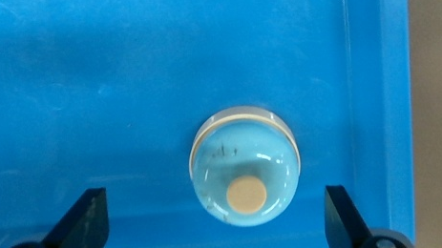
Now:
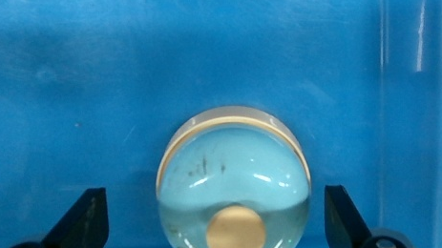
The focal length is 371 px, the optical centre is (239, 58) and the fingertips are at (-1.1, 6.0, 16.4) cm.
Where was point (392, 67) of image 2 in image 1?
[352, 53]
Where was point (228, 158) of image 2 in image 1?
[239, 144]
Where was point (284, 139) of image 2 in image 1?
[279, 129]
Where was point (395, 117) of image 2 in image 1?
[358, 99]
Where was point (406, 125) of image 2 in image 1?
[365, 105]
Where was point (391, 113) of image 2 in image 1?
[356, 96]
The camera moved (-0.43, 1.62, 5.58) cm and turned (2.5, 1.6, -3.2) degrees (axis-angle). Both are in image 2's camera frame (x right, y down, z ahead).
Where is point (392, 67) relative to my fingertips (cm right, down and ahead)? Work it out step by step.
In image 1: (352, 53)
Lens distortion: small
Without the rotation = (352, 53) rotated by (-2.5, -1.6, 3.2) degrees = (341, 75)
Parallax in x = 341 − 392 = -51 px
Pixels from centre = 341 − 239 = 102 px
Depth = (focal length × move right − pixels from centre × move ahead) ÷ parallax = (371 × (-0.43) − 102 × 5.58) ÷ (-51) = (-159.53 − 569.16) ÷ (-51) = -728.69 ÷ (-51) = 14.3 cm
Right of the camera = (x − centre x) × depth ÷ focal length = (392 − 239) × 14.3 ÷ 371 = 5.9 cm
Down from the camera = (y − centre y) × depth ÷ focal length = (67 − 58) × 14.3 ÷ 371 = 0.3 cm
From the fingertips = (right, down, depth) − fingertips = (5.9, 0.3, 14.3) − (-1.1, 6.0, 16.4) = (7.0, -5.7, -2.1) cm
If I closed now, would that point be between the fingertips? no
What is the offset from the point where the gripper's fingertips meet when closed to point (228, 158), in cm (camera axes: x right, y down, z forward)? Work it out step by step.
In image 1: (239, 144)
Lens distortion: small
Without the rotation = (239, 144) rotated by (-2.5, -1.6, 3.2) degrees = (223, 161)
Parallax in x = 223 − 228 = -5 px, too small to triangulate
Estimated depth ≈ 13.2 cm
Right of the camera = (x − centre x) × depth ÷ focal length = (228 − 239) × 13.2 ÷ 371 = -0.4 cm
Down from the camera = (y − centre y) × depth ÷ focal length = (158 − 58) × 13.2 ÷ 371 = 3.6 cm
From the fingertips = (right, down, depth) − fingertips = (-0.4, 3.6, 13.2) − (-1.1, 6.0, 16.4) = (0.7, -2.4, -3.2) cm
If I closed now, would that point be between the fingertips? no
